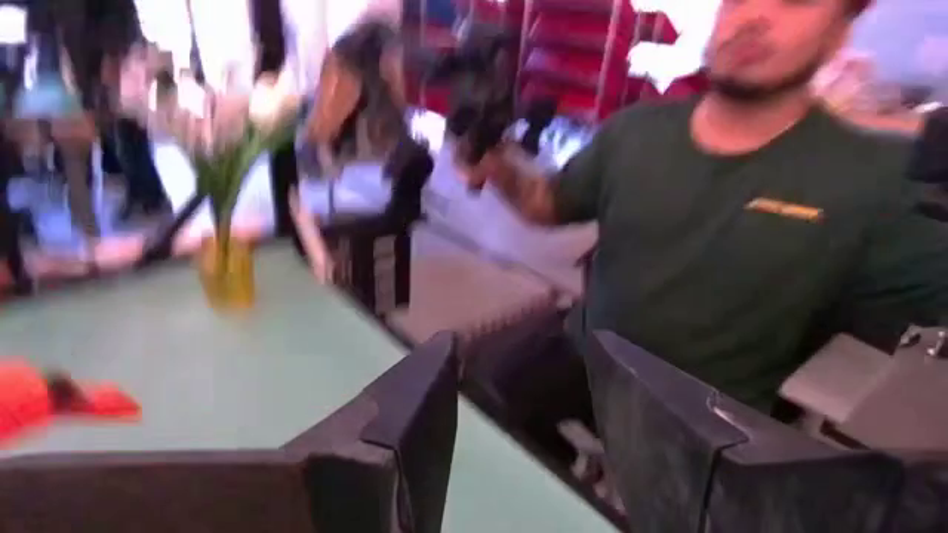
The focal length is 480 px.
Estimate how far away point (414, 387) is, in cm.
7.6
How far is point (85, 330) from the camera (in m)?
0.566
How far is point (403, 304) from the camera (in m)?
1.014
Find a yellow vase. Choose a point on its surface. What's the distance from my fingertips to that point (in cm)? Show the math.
Where the fingertips would meet: at (523, 354), depth ≈ 11.0 cm
Yellow vase: at (225, 261), depth ≈ 62.2 cm
Ahead = object depth − fingertip depth = 62.2 − 11.0 = 51.2 cm
Right of the fingertips ≈ -34.0 cm
Down from the fingertips ≈ -3.2 cm
Straight-line distance = √(ahead² + right² + down²) = √(51.2² + (-34.0)² + (-3.2)²) = 61.5 cm
